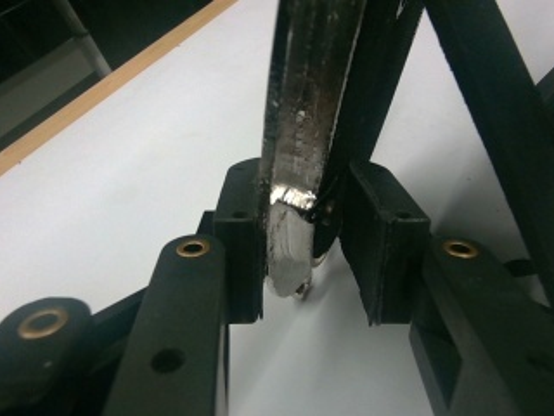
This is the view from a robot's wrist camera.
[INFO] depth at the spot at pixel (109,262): 20.7cm
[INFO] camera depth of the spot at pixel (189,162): 25.6cm
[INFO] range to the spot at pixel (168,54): 41.2cm
